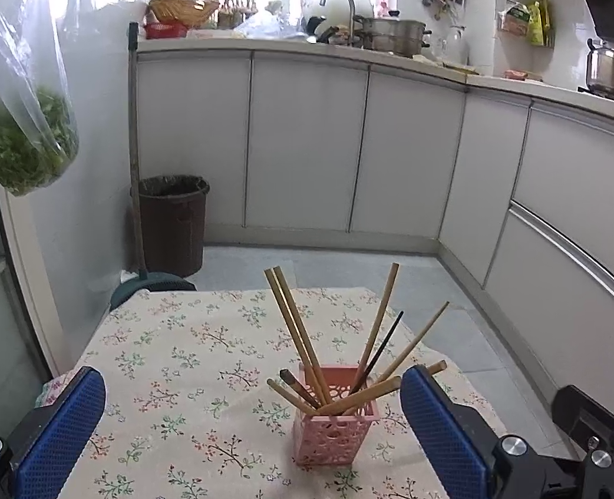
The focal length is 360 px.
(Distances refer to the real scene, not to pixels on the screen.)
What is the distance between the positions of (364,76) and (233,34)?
468 mm

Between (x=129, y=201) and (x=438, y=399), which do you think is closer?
(x=438, y=399)

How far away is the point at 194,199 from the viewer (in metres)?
1.049

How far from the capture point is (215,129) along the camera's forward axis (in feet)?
3.865

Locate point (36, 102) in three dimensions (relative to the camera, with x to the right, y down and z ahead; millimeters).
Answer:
(-206, -122, 210)

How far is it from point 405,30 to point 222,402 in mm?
1466

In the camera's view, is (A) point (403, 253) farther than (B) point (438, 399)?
Yes

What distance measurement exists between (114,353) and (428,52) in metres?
1.651

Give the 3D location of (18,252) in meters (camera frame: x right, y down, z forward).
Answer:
(-0.364, -0.002, 0.356)

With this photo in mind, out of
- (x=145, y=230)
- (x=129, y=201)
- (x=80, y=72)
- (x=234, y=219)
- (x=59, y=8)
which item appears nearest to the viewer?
(x=59, y=8)

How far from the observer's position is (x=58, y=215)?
2.107 feet

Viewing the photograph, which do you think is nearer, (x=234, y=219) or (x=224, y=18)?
(x=234, y=219)

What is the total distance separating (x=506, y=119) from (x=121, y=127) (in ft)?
4.050

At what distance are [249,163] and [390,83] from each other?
1.926ft

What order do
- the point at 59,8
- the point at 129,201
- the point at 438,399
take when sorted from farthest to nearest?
the point at 129,201 > the point at 59,8 > the point at 438,399

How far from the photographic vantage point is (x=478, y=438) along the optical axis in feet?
0.243

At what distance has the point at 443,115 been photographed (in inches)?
49.36

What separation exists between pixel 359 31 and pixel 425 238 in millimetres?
921

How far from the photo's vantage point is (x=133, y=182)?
31.82 inches

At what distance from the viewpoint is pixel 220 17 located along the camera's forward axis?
1.463 metres

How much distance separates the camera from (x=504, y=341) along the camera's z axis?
1042mm

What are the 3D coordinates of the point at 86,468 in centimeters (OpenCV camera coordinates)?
(-23.9, 24.6, 29.5)

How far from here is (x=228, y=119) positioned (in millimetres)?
1170
